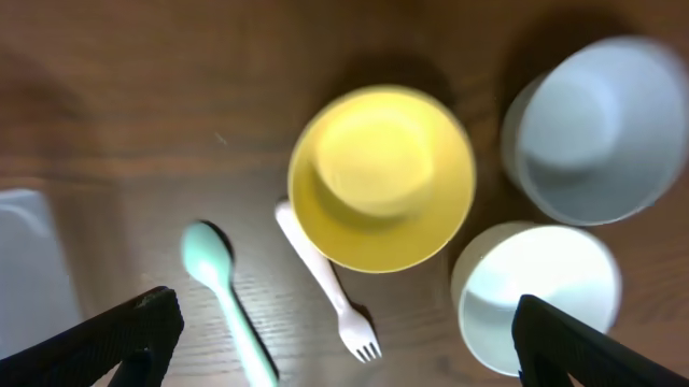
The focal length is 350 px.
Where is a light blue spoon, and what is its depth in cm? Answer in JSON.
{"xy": [207, 259], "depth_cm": 25.9}
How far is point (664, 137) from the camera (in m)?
0.243
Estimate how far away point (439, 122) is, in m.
0.231
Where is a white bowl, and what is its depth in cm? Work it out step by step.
Position in the image: (596, 119)
Edge pixels: (560, 66), (651, 204)
Size in the image = sqrt((651 - 560)^2 + (204 - 66)^2) = 165 px
Physical size ≈ 11.6 cm
Distance from the camera = focal length * physical size / size in the image = 350 * 11.6 / 165 = 24.6 cm
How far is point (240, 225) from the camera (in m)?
0.263
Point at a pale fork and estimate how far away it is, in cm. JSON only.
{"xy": [357, 334], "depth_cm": 28.2}
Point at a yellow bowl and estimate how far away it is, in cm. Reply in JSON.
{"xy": [381, 178], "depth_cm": 26.4}
